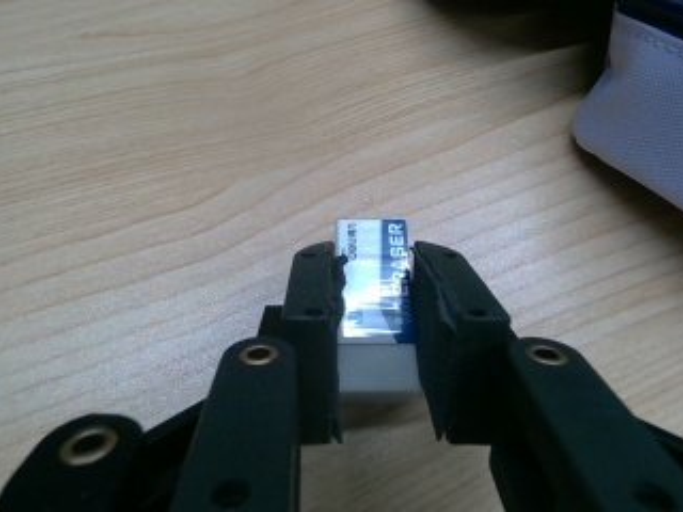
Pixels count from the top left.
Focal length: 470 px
<question>The eraser — real length?
[A] 4 mm
[B] 18 mm
[C] 8 mm
[D] 38 mm</question>
<answer>[D] 38 mm</answer>
<question>teleop here, will the eraser fit between the pads at 30 mm open?
[A] No
[B] Yes</question>
<answer>[B] Yes</answer>
